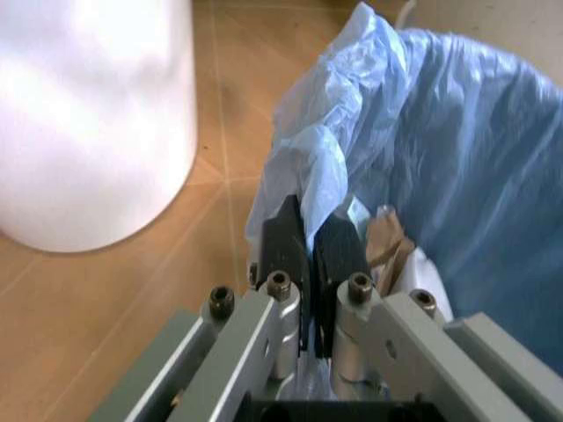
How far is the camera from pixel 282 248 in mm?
101

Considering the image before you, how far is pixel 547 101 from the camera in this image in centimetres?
17.3

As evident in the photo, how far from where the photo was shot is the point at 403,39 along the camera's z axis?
149mm

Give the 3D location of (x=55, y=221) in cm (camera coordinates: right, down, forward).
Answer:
(-29.1, 1.0, 36.7)

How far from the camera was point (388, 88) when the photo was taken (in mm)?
151

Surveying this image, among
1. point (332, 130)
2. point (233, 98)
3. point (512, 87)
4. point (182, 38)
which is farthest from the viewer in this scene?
point (233, 98)

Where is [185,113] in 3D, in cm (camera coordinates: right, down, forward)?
(-14.5, -11.2, 43.4)

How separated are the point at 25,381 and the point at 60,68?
0.306m

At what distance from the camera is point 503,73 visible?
0.552 feet

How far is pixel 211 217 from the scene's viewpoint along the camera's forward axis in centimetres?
48.9

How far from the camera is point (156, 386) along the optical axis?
0.228ft

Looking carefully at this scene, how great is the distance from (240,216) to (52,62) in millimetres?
303

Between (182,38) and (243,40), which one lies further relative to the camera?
(243,40)

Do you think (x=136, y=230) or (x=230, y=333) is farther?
(x=136, y=230)

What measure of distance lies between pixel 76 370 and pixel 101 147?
0.740 feet

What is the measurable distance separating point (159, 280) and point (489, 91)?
0.428 meters

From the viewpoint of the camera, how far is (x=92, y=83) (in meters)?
0.276

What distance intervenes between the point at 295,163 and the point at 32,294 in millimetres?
458

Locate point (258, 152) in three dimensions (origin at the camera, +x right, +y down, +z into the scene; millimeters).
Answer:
(-43, -86, 556)

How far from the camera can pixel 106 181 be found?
35.8cm

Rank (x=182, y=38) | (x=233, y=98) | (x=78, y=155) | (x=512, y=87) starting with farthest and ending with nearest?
(x=233, y=98) > (x=182, y=38) > (x=78, y=155) > (x=512, y=87)

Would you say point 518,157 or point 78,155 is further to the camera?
point 78,155

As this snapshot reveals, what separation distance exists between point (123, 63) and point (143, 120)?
67 millimetres
